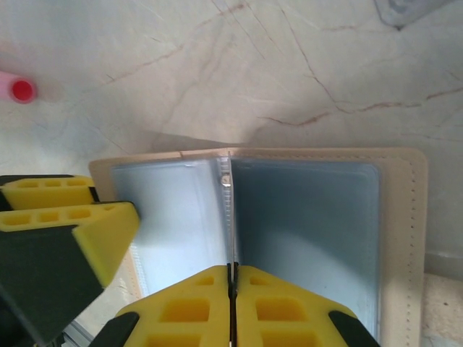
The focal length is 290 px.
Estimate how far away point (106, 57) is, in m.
0.171
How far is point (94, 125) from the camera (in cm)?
19.7
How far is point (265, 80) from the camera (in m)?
0.114
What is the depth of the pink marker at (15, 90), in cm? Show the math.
Physical size ≈ 2.0 cm
Edges: (13, 100), (20, 76)
Size in the image = √((20 − 13)² + (100 − 76)²) = 25 px
Depth = focal length × physical size ÷ size in the image = 290 × 2.0 ÷ 25 = 23.2 cm
